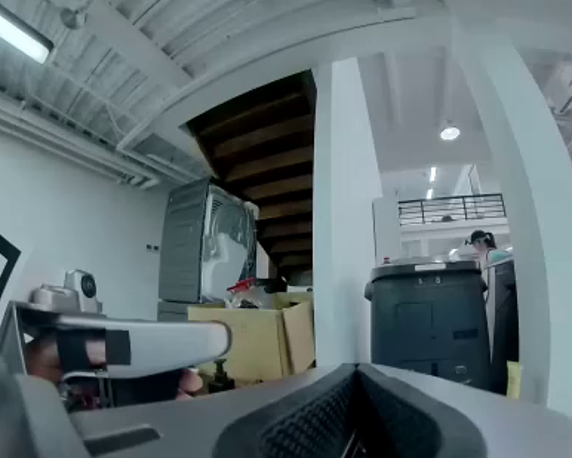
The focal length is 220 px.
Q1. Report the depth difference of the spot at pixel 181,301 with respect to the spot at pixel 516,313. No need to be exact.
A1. Roughly 82 cm farther from the camera.

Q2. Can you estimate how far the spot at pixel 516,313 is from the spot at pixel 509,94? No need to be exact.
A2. The distance is about 102 cm.

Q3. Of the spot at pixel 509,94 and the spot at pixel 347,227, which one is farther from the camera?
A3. The spot at pixel 347,227 is farther.

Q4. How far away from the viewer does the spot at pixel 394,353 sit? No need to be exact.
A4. Its depth is about 77 cm.

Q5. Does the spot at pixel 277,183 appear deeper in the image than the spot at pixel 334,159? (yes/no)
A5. Yes.

